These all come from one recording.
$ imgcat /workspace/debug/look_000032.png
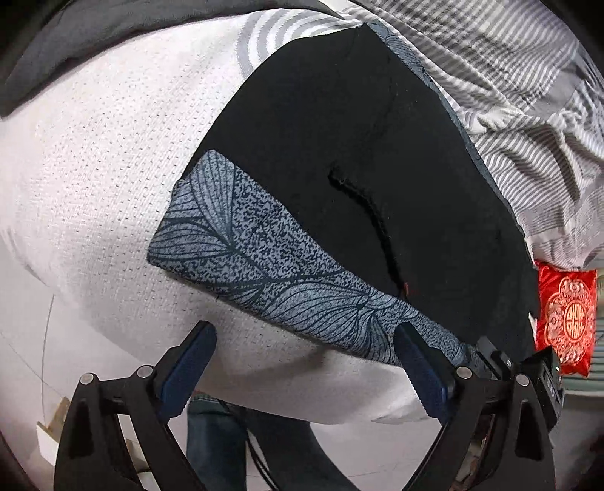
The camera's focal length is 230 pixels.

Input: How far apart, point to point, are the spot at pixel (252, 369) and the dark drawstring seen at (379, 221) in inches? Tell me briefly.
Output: About 4.5 inches, straight-line.
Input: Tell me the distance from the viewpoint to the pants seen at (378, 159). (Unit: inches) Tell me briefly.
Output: 5.1 inches.
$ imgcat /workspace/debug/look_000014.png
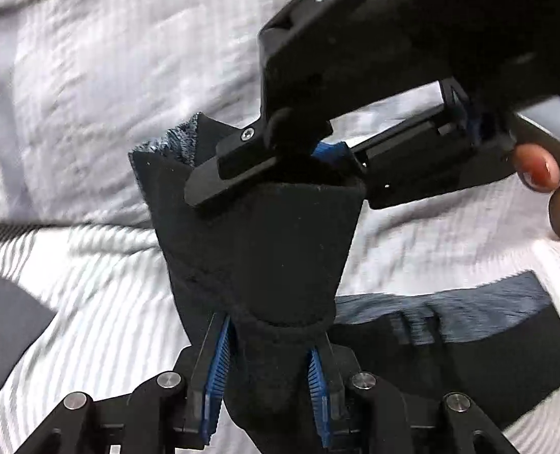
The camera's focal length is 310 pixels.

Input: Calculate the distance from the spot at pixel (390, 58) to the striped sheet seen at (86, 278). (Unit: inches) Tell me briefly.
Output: The distance is about 14.6 inches.
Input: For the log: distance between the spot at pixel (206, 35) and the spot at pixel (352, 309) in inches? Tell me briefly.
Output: Around 12.6 inches.
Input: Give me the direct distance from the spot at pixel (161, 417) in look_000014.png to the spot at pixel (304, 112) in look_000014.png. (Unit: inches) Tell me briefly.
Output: It's about 3.5 inches.
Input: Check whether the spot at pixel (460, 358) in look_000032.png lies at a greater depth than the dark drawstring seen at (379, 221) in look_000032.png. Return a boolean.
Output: true
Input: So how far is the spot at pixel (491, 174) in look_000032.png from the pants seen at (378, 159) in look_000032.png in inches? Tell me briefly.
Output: roughly 16.9 inches
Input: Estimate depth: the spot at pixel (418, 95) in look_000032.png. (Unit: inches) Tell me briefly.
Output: Roughly 7.2 inches from the viewpoint.
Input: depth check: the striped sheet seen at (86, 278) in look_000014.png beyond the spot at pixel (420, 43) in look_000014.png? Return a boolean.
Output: true
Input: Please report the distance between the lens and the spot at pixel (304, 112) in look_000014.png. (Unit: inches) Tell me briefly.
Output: The camera is 3.4 inches from the spot at pixel (304, 112) in look_000014.png.
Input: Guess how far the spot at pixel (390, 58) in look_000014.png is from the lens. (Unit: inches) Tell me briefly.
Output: The camera is 2.9 inches from the spot at pixel (390, 58) in look_000014.png.
